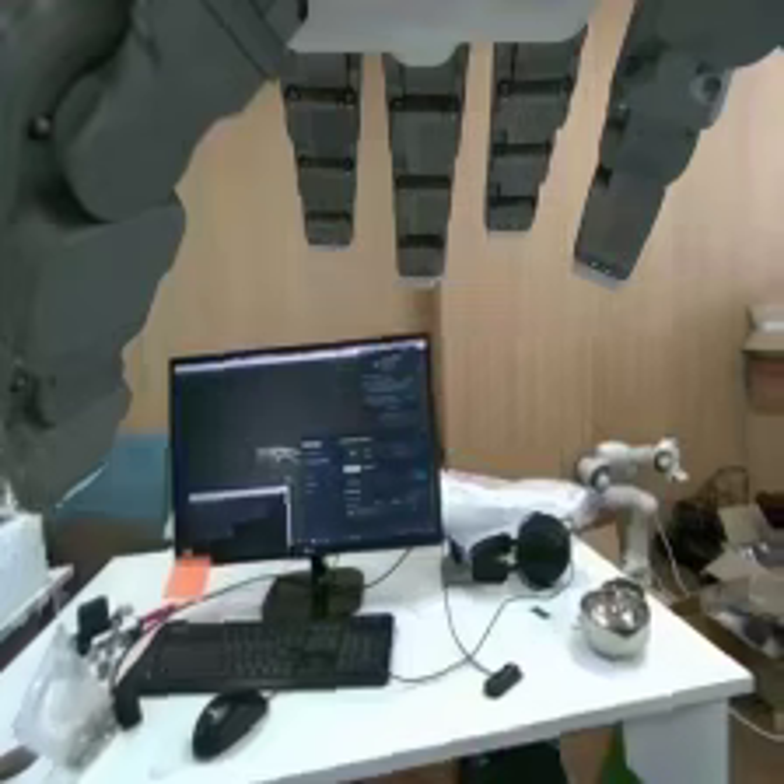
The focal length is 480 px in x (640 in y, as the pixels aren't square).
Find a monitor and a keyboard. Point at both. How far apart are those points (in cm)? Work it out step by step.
Monitor: pixel (313, 453), depth ≈ 97.0 cm
Keyboard: pixel (183, 656), depth ≈ 81.6 cm
Gap across the image ≈ 31.6 cm
Depth gap = 97.0 - 81.6 = 15.4 cm
Distance = √(gap across the image² + depth gap²) = √(31.6² + 15.4²) = 35.2 cm
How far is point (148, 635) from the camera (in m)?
0.92
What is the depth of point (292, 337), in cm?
259.5
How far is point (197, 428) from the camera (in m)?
0.97
